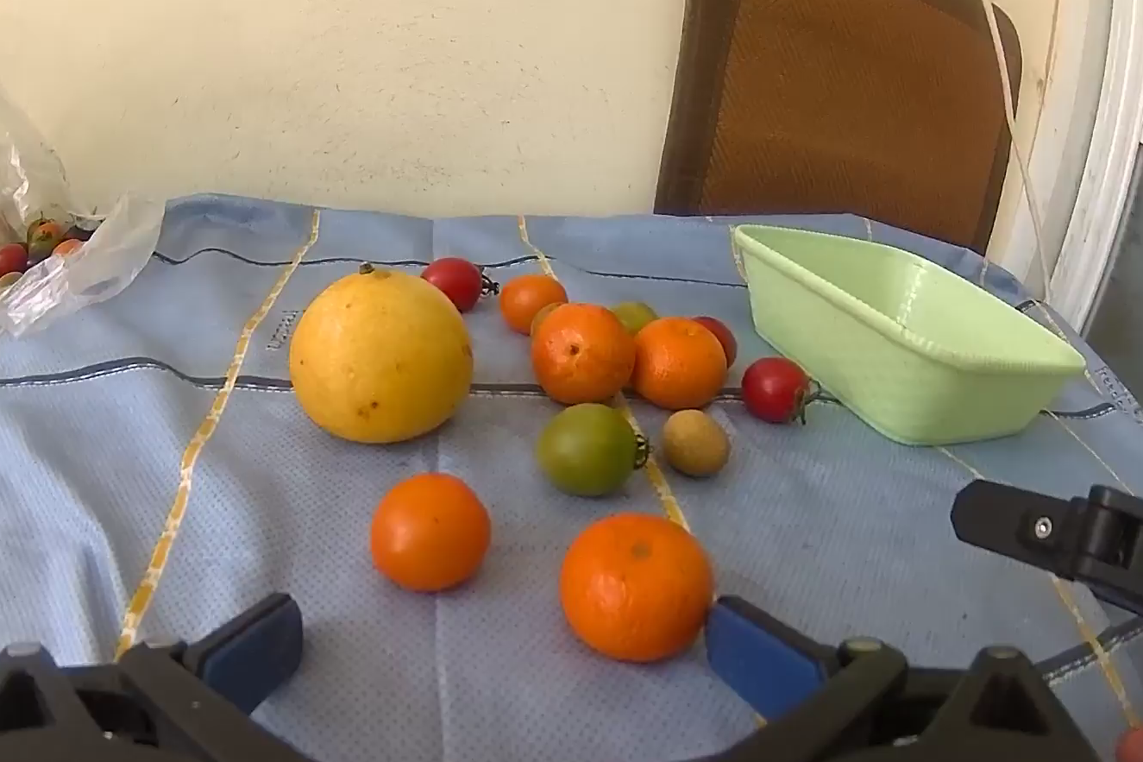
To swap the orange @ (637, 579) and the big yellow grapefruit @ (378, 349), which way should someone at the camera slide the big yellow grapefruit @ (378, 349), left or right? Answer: Right
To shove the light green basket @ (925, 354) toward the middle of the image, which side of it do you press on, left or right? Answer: Right
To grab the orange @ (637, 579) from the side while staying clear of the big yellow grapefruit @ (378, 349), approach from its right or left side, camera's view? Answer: Right
